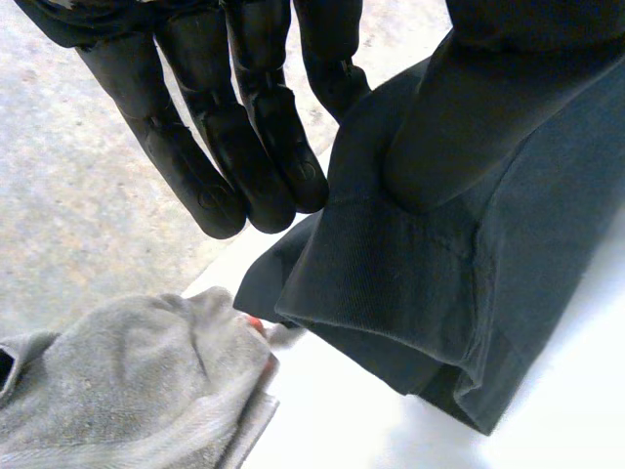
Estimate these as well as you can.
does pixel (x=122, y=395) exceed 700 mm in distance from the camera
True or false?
false
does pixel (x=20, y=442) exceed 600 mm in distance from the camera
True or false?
false
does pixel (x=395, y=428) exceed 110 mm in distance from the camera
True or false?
true
